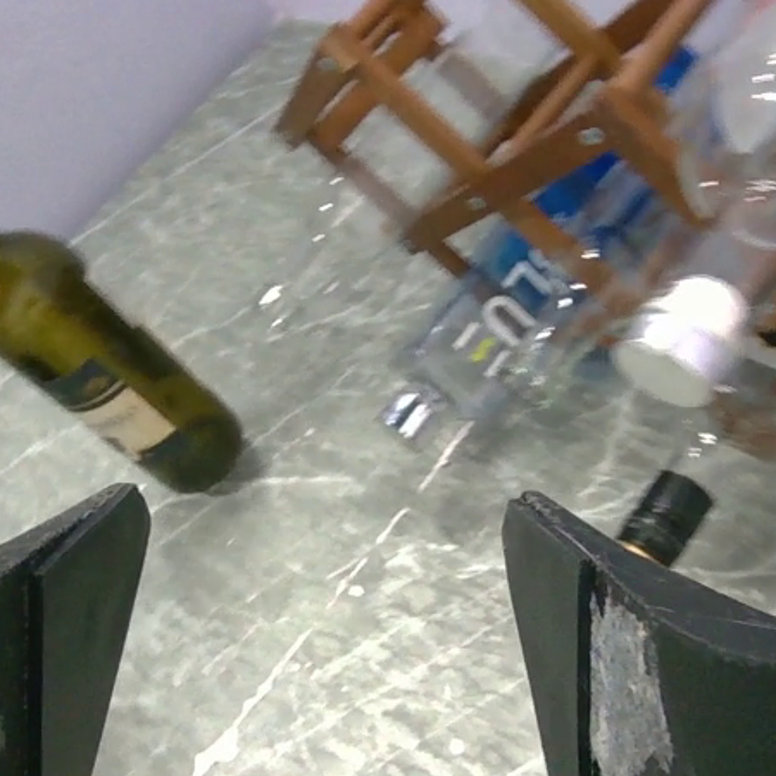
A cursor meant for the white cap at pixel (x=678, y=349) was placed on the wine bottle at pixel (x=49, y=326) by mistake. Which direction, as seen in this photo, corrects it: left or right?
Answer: right
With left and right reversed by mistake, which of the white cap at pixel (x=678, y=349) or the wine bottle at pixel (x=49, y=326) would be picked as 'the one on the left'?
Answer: the white cap
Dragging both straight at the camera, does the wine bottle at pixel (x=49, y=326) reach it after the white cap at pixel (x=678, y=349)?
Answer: yes
